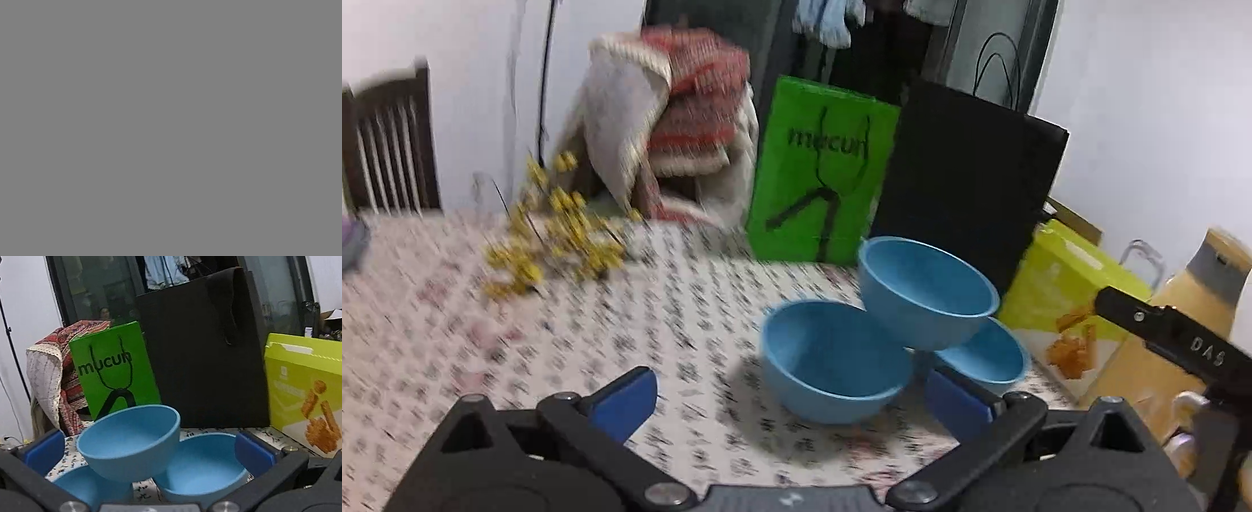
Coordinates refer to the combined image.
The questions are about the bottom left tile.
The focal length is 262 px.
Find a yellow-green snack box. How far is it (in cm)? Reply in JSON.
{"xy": [308, 394], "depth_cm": 37.3}
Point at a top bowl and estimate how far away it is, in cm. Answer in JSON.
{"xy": [131, 442], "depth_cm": 42.5}
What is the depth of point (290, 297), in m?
2.291
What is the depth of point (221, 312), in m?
0.487
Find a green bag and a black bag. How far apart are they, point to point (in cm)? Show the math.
Green bag: at (115, 373), depth ~ 61.1 cm
Black bag: at (202, 349), depth ~ 54.2 cm
Offset in the image plane ~ 20.0 cm
Depth offset = 61.1 - 54.2 = 6.9 cm
Straight-line distance = sqrt(offset in the image plane**2 + depth offset**2) = sqrt(20.0**2 + 6.9**2) = 21.2 cm
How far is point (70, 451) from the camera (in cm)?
65.0
